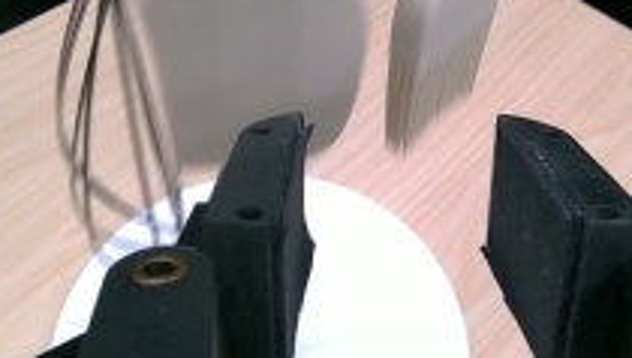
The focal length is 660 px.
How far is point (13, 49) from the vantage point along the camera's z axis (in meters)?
0.465

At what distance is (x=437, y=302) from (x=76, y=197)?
219mm

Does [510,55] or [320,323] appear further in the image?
[510,55]

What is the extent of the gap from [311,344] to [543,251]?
0.261 meters

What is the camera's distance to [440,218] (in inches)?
15.62

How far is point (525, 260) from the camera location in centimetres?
9.5

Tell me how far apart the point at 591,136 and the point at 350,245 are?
197mm

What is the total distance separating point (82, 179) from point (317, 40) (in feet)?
1.007

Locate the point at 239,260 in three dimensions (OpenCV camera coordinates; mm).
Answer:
(-9, 10, 78)

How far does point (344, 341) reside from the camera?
0.338 meters

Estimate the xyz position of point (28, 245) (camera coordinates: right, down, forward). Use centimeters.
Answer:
(-16.0, 3.7, 37.5)

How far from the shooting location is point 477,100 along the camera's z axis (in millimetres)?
457

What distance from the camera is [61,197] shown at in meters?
0.396

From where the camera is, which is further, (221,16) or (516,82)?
(516,82)

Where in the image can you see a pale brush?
[449, 19]

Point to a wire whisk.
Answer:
[103,67]

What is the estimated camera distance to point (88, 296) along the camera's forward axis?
0.346 metres

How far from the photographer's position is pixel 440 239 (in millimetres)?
388

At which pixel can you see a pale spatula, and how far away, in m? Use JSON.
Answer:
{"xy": [254, 19], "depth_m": 0.124}

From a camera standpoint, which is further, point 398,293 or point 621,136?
point 621,136
